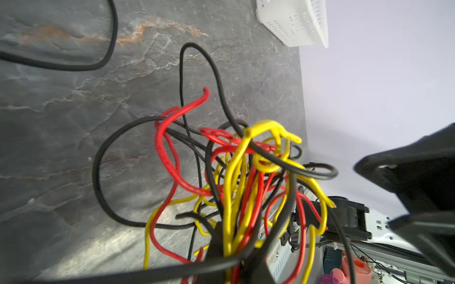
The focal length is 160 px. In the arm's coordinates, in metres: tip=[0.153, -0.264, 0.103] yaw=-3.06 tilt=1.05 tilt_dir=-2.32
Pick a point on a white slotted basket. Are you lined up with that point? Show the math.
White slotted basket: pixel (294, 19)
Where the gripper would land if it went straight down: (151, 208)
Offset right in the image ≈ 0.214 m
Offset up in the image ≈ 0.301 m
Image right, in the arm's axes = (cos(yaw), sin(yaw)) = (cos(-3.06), sin(-3.06)) = (-0.997, -0.082)
Image up, in the arm's axes = (-sin(yaw), cos(yaw)) = (0.082, -0.997)
Move = offset right · image right + offset up · image up = 0.214 · (-0.997, -0.082) + 0.301 · (0.082, -0.997) = (-0.189, -0.318) m
New position = tip + move = (0.153, -0.264) + (-0.189, -0.318) = (-0.036, -0.582) m
Distance to move = √((-0.189)² + (-0.318)²) = 0.370 m
Lined up (within 0.02 m)? 0.370 ≥ 0.02, so no
